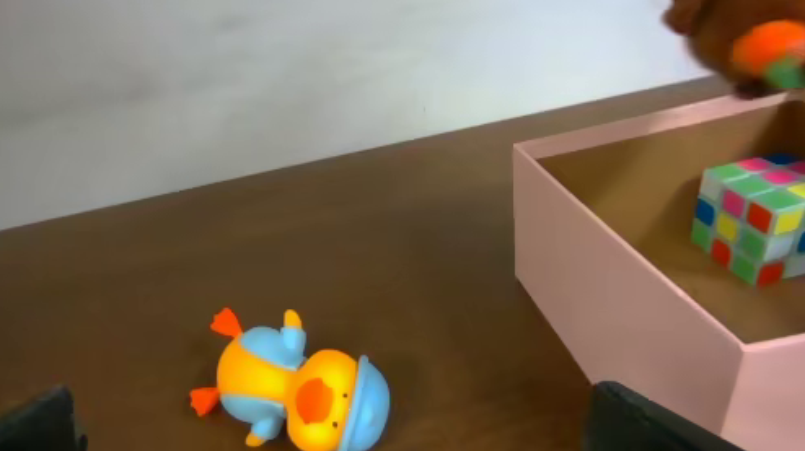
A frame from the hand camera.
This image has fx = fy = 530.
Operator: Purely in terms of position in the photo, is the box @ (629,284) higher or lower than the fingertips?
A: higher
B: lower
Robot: A
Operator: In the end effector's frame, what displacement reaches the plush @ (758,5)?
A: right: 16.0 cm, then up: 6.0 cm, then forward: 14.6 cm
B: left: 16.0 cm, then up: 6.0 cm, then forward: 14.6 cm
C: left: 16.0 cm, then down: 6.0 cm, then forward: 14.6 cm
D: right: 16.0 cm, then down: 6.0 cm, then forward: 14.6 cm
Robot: A
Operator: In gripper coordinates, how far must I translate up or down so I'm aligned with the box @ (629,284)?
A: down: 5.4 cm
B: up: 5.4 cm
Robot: A
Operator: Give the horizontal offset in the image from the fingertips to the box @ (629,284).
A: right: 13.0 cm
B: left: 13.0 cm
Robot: A
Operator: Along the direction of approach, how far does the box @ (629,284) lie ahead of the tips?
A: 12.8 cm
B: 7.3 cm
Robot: A
